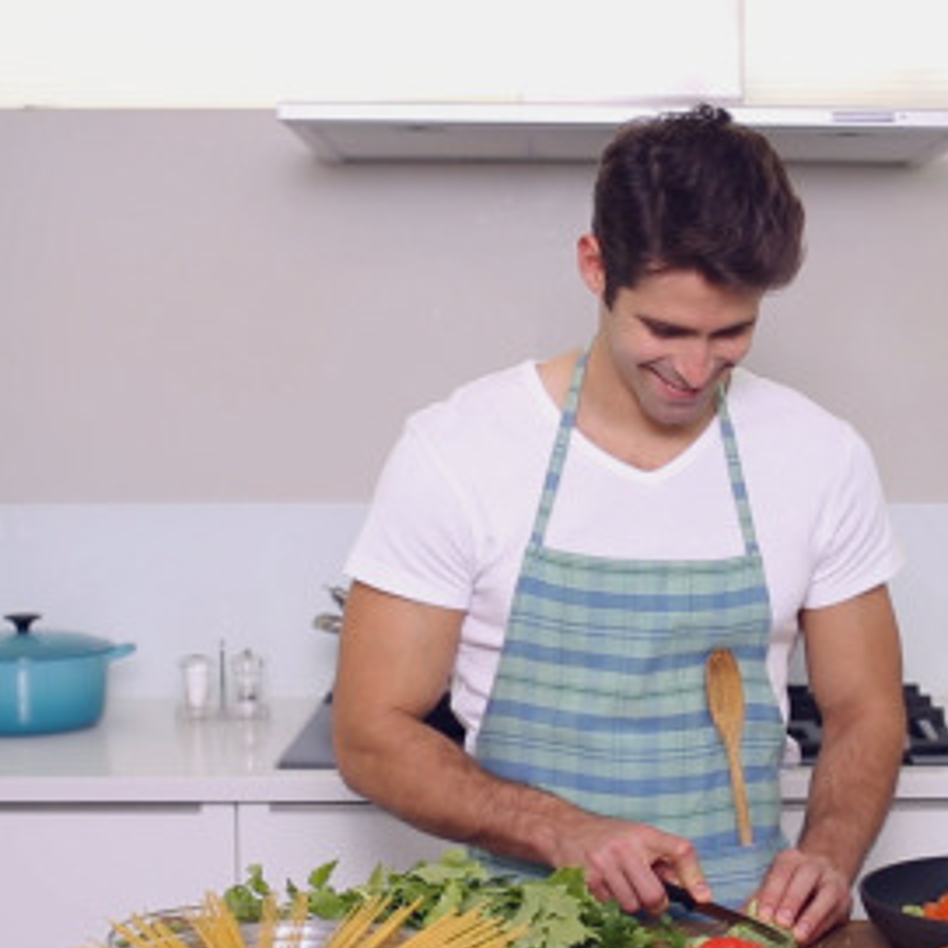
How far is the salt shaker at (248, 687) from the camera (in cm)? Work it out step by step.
Opposite edges: (246, 648), (246, 718)
Physical size: about 11.0 cm
Size in the image = 718 - 648 = 70 px
Focal length: about 2110 px
Distance = focal length * physical size / size in the image = 2110 * 11.0 / 70 = 331.6 cm
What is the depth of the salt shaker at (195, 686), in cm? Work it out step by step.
Opposite edges: (195, 653), (200, 719)
Physical size: about 10.2 cm
Size in the image = sqrt((200 - 195)^2 + (719 - 653)^2) = 66 px
Distance = focal length * physical size / size in the image = 2110 * 10.2 / 66 = 326.1 cm
